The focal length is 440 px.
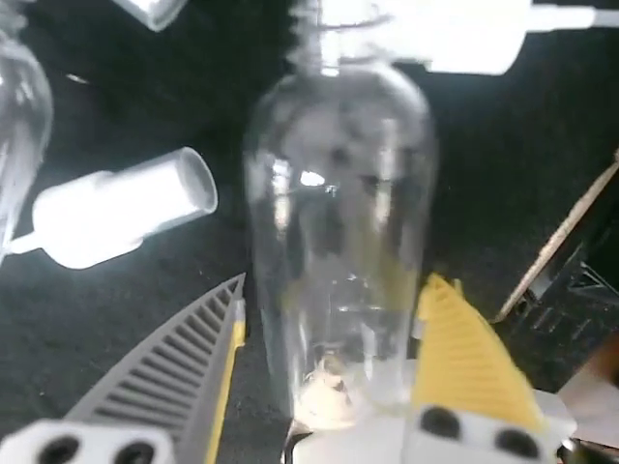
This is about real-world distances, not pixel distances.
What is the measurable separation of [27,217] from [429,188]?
12.3cm

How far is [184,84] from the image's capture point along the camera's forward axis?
0.12 meters

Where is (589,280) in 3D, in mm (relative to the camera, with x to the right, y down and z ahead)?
(99, 18, 150)

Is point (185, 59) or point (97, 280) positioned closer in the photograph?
point (185, 59)

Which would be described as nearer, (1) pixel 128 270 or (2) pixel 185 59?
(2) pixel 185 59

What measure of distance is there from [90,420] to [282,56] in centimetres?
9.2

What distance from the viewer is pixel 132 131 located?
0.12 meters

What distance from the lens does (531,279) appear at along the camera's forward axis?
0.495ft

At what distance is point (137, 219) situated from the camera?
11.6 cm

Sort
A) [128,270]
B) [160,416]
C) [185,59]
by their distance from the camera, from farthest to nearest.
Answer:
[128,270] → [185,59] → [160,416]

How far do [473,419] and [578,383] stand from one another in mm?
131

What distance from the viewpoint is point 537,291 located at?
153 millimetres

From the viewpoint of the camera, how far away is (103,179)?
112 mm

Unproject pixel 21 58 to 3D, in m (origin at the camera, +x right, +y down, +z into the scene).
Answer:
(-0.071, -0.043, 0.112)

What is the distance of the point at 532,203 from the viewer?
137 mm

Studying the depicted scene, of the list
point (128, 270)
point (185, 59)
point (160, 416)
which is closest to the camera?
point (160, 416)

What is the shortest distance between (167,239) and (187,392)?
6.2 centimetres

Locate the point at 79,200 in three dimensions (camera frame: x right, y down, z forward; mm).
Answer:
(-54, -6, 109)

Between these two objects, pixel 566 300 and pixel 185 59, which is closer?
pixel 185 59

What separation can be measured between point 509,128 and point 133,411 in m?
0.12

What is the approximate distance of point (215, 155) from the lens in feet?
0.42

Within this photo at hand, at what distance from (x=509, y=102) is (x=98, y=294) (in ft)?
0.46

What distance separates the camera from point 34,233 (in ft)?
0.45
